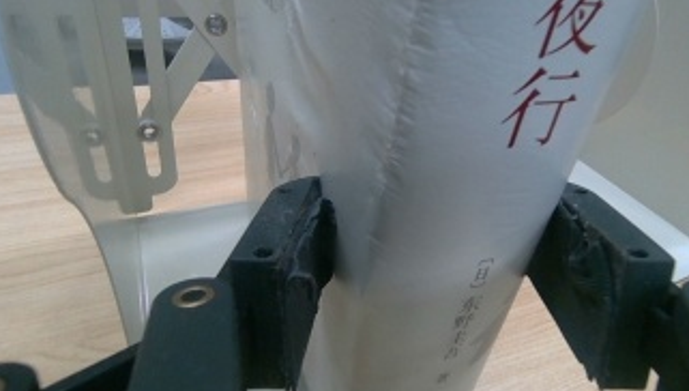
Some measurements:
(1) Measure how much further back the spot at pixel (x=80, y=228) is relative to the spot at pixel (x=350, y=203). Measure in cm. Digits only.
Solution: 16.3
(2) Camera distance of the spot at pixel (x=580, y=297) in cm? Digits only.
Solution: 7.8
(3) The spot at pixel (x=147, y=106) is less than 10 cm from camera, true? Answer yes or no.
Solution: no
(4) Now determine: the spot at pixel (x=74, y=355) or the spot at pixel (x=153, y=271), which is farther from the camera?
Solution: spot at pixel (x=153, y=271)
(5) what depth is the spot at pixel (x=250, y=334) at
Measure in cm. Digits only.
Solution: 7.4
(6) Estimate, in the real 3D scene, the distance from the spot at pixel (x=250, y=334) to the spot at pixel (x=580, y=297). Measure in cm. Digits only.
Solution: 5.5
